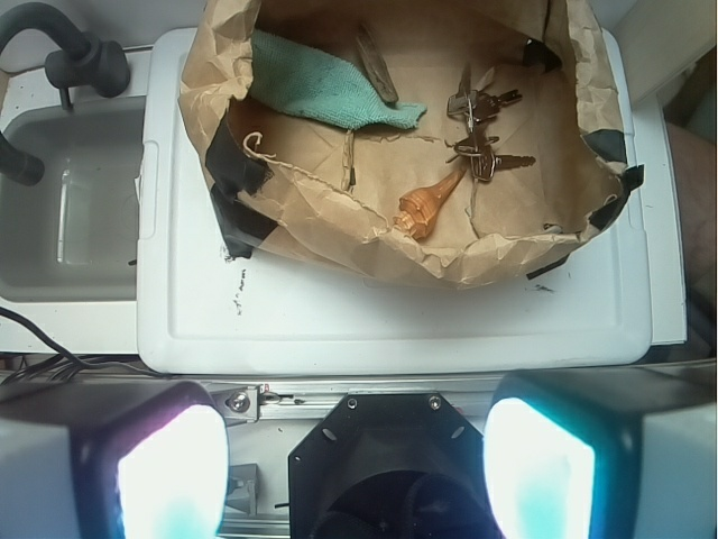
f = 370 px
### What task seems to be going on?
Picking items from a paper bag

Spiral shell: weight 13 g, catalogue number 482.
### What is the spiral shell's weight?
13 g

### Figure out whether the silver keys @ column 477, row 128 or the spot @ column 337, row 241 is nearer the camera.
the spot @ column 337, row 241

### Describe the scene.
An open brown paper bag, patched with black tape, sits on a white plastic surface and holds a teal cloth, some keys, an orange-brown spiral shell and a few stick-like pieces. A grey sink with a dark faucet is on the left. Two glowing gripper fingers and a dark mount are at the bottom of the view.

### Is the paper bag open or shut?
The paper bag is open at the top.

